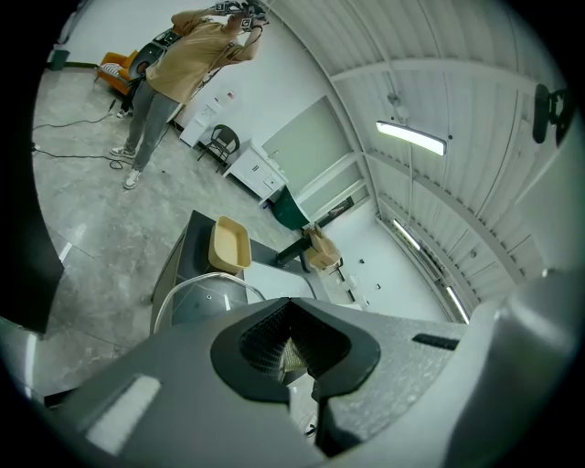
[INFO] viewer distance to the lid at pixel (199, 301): 0.2 m
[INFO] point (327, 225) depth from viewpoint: 4.8 m
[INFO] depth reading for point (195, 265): 0.3 m
